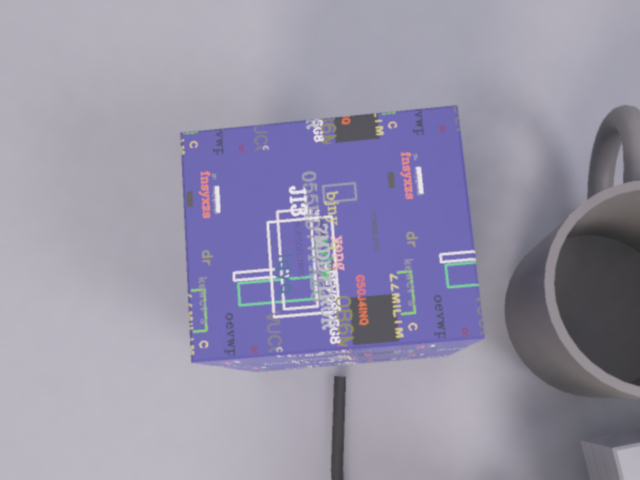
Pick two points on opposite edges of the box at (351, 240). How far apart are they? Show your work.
True size: about 8.0 cm
Endpoints: (186, 257), (471, 228)
Apparent size = sqrt((471 - 186)^2 + (257 - 228)^2) = 286 px
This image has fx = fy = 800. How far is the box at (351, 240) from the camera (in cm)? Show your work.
Distance from the camera = focal length * true size / apparent size = 800 * 8.0 / 286 = 22.4 cm
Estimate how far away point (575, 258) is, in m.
0.330
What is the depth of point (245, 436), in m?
0.330
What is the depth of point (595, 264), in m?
0.329
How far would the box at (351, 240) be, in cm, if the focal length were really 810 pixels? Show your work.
Distance from the camera = focal length * true size / apparent size = 810 * 8.0 / 286 = 22.7 cm
